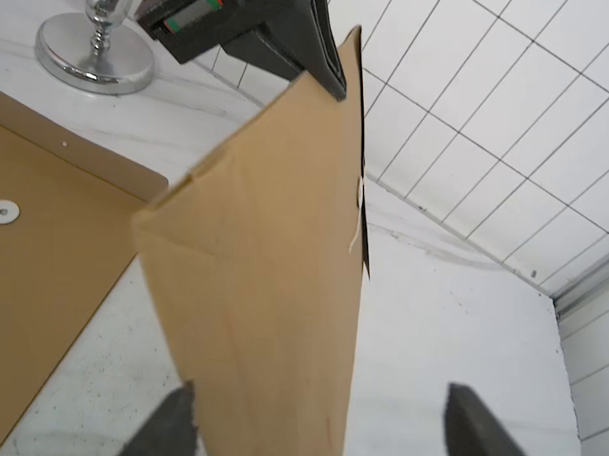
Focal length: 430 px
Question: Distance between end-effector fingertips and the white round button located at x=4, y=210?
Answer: 425 millimeters.

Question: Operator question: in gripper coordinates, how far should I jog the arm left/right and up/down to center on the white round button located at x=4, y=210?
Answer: Left: 299 millimeters; down: 123 millimeters.

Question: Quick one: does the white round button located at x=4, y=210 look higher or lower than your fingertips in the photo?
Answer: Higher.

